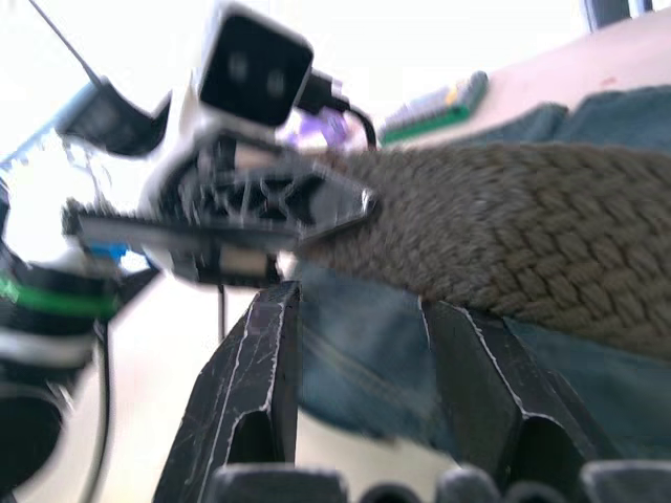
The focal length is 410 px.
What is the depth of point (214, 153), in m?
0.15
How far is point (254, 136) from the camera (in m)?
0.16
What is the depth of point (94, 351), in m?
0.25
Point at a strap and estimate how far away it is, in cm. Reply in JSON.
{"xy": [524, 231], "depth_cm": 7.6}
